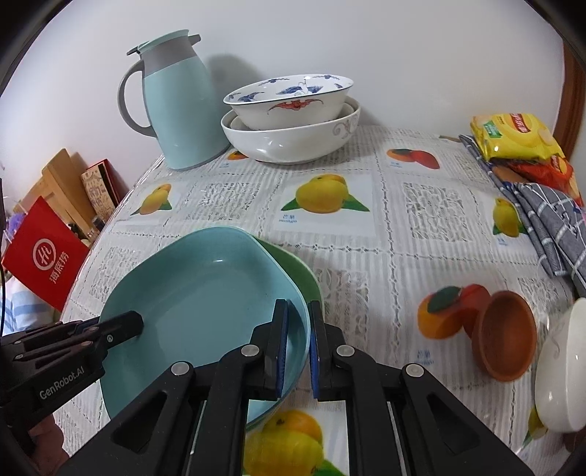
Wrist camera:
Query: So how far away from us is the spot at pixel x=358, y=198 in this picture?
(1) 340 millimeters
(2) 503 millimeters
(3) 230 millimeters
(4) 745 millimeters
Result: (3) 230 millimeters
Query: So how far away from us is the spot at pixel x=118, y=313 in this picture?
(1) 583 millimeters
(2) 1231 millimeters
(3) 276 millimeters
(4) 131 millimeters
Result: (4) 131 millimeters
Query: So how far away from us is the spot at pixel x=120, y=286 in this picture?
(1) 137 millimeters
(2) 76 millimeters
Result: (1) 137 millimeters
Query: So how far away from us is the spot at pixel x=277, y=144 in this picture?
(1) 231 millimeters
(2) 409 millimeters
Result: (1) 231 millimeters
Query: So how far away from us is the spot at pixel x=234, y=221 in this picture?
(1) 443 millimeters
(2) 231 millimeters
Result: (2) 231 millimeters
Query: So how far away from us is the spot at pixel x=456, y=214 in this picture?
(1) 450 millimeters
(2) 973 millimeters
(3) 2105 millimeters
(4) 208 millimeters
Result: (4) 208 millimeters
